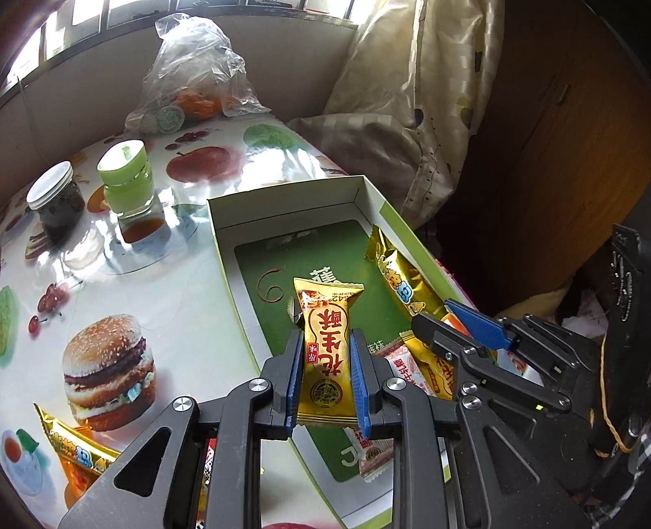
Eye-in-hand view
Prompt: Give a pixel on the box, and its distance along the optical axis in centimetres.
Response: (285,199), 21 cm

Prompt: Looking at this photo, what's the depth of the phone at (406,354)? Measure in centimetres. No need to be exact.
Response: no phone in this image

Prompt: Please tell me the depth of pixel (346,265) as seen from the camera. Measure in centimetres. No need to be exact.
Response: roughly 21 cm

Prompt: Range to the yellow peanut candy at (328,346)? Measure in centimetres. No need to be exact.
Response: roughly 11 cm

